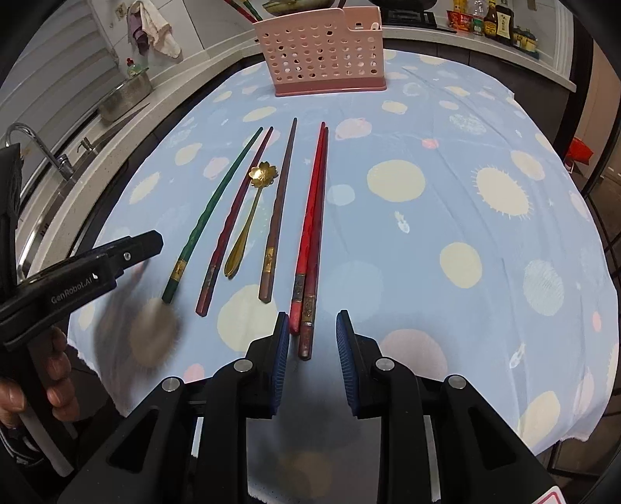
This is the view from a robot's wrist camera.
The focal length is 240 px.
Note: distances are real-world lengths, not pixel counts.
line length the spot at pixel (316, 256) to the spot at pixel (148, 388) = 16.8 cm.
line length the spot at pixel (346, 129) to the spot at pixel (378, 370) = 24.7 cm.
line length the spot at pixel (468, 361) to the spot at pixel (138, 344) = 24.6 cm.
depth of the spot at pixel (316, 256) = 16.4 cm.
